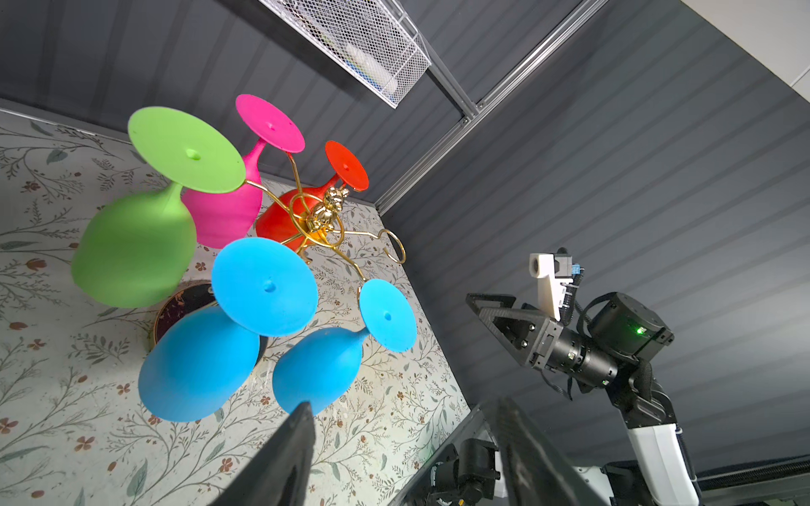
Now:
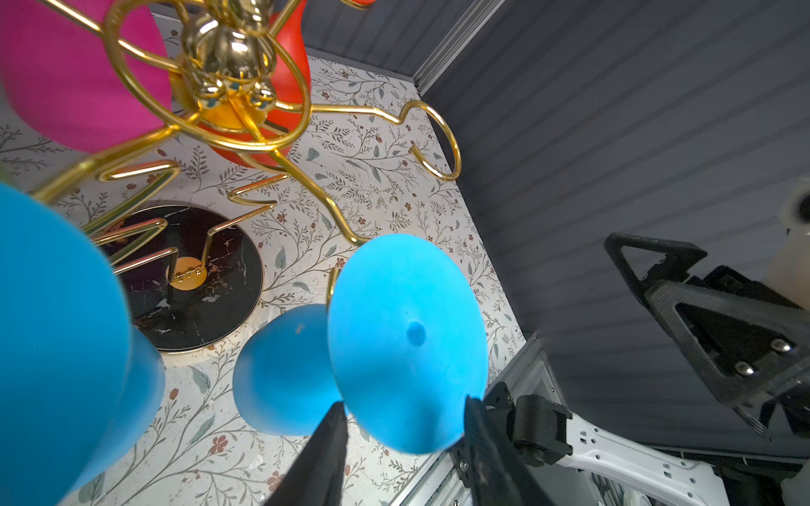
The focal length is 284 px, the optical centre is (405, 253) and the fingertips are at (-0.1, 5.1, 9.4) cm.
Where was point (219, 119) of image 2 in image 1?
[314, 236]
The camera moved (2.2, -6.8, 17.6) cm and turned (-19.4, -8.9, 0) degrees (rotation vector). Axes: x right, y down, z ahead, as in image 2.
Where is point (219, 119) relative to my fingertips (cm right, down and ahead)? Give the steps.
Match in image 1: (314, 236)
Lens distortion: small
Without the rotation = (314, 236) rotated by (19.4, 8.9, 0) degrees = (356, 136)
Parallax in x = 356 - 219 = 137 px
Pixels from centre = 356 - 405 = -49 px
Depth = (focal length × move right - pixels from centre × move ahead) / parallax = (284 × 2.2 - (-49) × 17.6) / 137 = (624.8 - (-862.4)) / 137 = 1487.2 / 137 = 10.9 cm
Right of the camera ≈ -7.1 cm
Down from the camera ≈ -4.8 cm
Offset = (right, down, depth) - fingertips = (-7.1, -4.8, 10.9) - (-0.1, 5.1, 9.4) = (-7.0, -9.9, 1.5) cm
Would closing now pinch that exact spot? no
